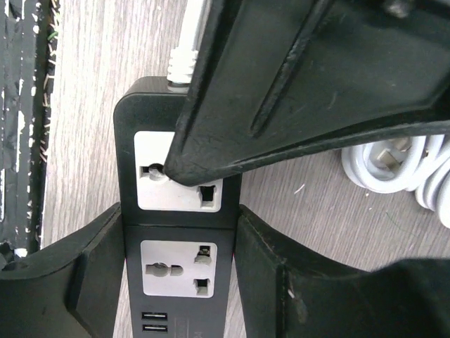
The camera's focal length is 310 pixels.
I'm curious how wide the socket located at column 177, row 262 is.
1.3 inches

